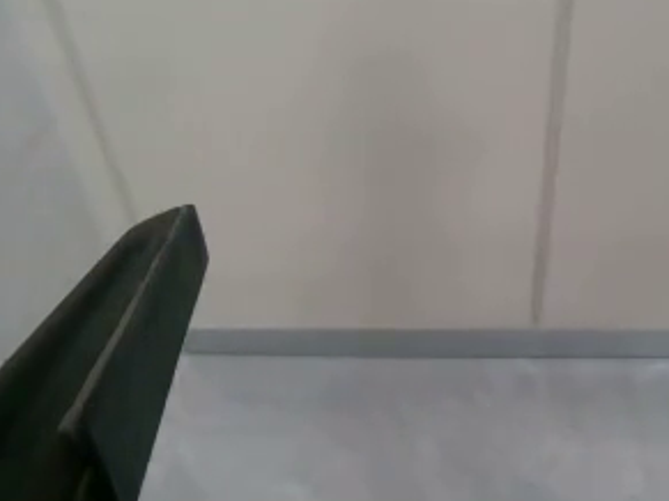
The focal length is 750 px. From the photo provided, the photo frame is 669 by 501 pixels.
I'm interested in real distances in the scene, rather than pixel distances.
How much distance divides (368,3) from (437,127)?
12.1 cm

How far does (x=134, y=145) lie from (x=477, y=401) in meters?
0.458

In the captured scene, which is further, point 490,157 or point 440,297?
point 440,297

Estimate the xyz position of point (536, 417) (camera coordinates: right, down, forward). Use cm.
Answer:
(22.6, 18.7, 82.3)

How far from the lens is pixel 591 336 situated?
0.846 meters

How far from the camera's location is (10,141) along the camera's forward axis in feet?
1.973

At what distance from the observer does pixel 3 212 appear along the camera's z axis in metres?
0.597

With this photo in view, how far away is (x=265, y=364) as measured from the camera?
0.915 m

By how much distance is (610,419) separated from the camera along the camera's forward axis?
0.810m

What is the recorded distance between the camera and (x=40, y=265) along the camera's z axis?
642mm

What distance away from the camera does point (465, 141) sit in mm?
638

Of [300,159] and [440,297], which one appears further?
[440,297]

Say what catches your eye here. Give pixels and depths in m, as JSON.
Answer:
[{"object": "double cabinet doors", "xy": [571, 67], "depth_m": 0.583}]

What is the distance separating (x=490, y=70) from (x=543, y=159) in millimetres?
101

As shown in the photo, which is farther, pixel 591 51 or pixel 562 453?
pixel 562 453

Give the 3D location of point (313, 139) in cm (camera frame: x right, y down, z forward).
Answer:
(-1.7, -9.5, 65.1)

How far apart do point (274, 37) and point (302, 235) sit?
0.201m

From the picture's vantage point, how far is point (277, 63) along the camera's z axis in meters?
0.608
